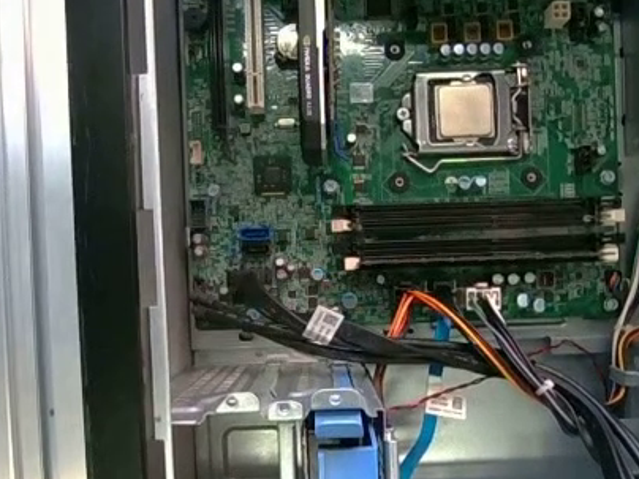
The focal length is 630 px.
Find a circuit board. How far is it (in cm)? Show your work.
Pixel: (426, 147)
Endpoints: (187, 121), (614, 109)
Span in the image = √((614 − 187)² + (121 − 109)²) = 427 px
Actual span ≈ 24.1 cm
Distance = focal length × actual span ÷ span in the image = 630 × 24.1 ÷ 427 = 35.6 cm
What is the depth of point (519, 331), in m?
0.37
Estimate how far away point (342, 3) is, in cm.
35.1
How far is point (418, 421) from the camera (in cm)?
32.6
